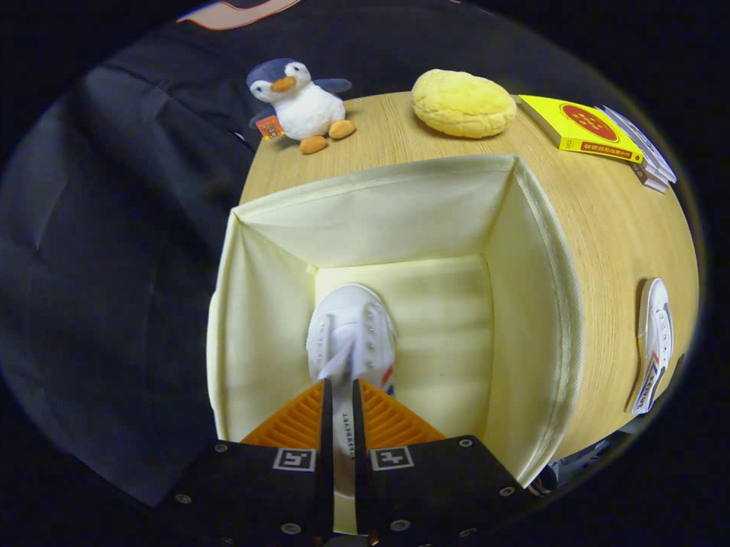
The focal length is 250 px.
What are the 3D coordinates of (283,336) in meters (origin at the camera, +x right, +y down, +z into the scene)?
(-0.074, 0.066, 0.214)

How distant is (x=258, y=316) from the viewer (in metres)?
0.187

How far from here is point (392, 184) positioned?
155mm

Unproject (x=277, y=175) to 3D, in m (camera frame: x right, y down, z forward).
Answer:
(-0.153, -0.208, 0.401)

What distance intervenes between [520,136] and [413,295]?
1.241 ft

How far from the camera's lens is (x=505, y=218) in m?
0.176

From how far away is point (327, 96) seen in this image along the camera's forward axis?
307mm

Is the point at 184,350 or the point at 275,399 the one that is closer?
the point at 275,399

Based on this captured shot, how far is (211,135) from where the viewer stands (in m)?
0.531

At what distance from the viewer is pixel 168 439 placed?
372mm

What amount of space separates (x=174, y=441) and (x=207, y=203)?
33.81 inches

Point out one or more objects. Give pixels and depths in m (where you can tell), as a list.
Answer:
- table (612, 228)
- cream fabric storage box (532, 250): 0.137 m
- yellow book (578, 129)
- white canvas shoe (353, 327)
- round yellow cushion (464, 102)
- plush penguin (300, 102): 0.297 m

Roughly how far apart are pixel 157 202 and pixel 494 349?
839mm

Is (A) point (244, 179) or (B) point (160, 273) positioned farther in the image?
(A) point (244, 179)

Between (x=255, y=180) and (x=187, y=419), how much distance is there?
0.766 metres

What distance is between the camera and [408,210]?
0.602 ft

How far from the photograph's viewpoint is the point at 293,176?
38.9 cm

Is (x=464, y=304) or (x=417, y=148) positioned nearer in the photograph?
(x=464, y=304)
